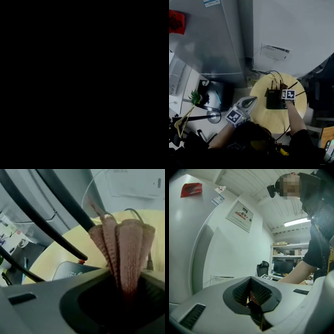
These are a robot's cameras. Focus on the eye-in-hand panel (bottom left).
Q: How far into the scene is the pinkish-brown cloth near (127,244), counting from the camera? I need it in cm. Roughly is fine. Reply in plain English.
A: The pinkish-brown cloth near (127,244) appears at a camera distance of 8 centimeters.
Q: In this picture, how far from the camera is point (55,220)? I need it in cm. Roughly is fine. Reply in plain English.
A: Point (55,220) has a depth from the camera of 49 centimeters.
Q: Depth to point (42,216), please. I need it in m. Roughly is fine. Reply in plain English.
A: In this image, the depth of point (42,216) is roughly 0.47 meters.
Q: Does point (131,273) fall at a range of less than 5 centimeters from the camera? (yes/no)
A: no
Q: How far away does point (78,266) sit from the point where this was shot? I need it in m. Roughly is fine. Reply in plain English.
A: The camera is separated from point (78,266) by 0.18 meters.
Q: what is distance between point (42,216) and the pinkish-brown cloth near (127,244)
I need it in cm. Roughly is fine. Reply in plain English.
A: As the crow flies, point (42,216) to the pinkish-brown cloth near (127,244) is 48 centimeters.
